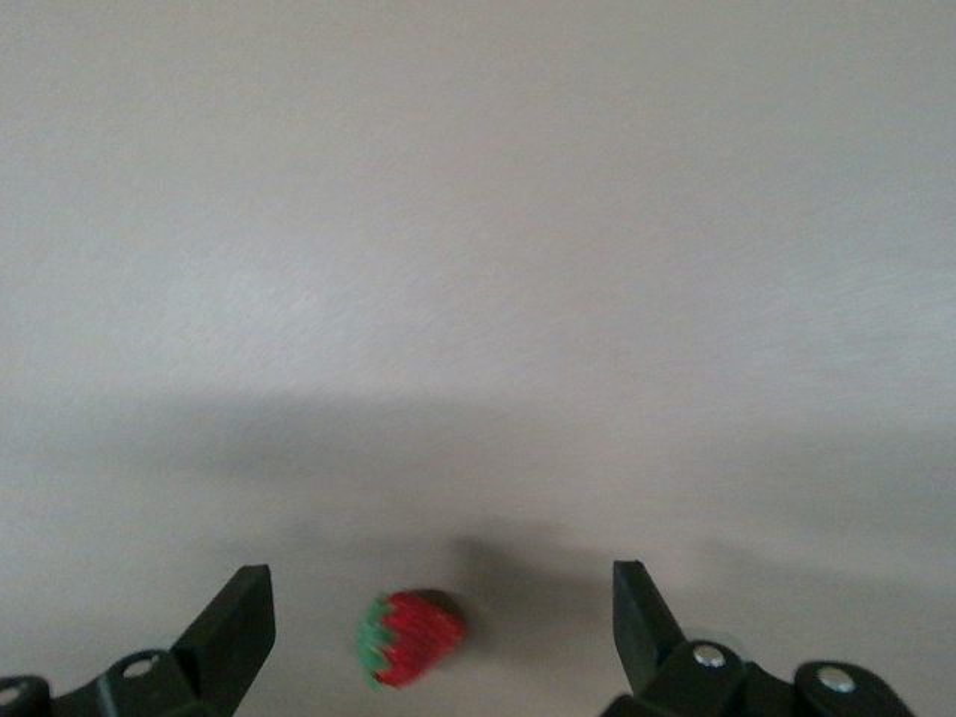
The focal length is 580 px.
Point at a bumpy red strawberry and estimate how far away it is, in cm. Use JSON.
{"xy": [407, 634], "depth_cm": 20.0}
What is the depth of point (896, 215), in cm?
18.5
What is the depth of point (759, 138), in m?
0.20
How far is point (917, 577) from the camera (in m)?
0.18
